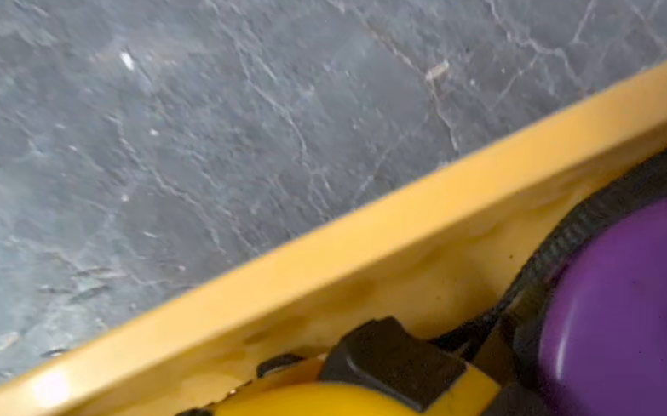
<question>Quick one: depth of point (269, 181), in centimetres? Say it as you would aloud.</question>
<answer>fourteen centimetres</answer>
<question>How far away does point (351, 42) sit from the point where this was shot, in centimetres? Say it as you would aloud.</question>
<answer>fourteen centimetres</answer>
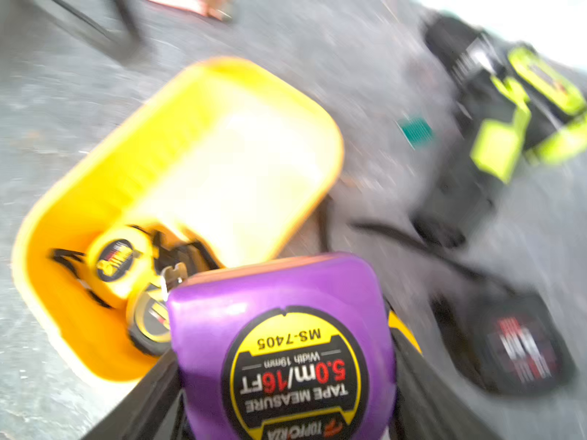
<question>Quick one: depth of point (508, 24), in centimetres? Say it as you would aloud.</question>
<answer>thirty-four centimetres</answer>
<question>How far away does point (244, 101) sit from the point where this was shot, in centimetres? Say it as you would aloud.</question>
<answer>twenty-eight centimetres</answer>
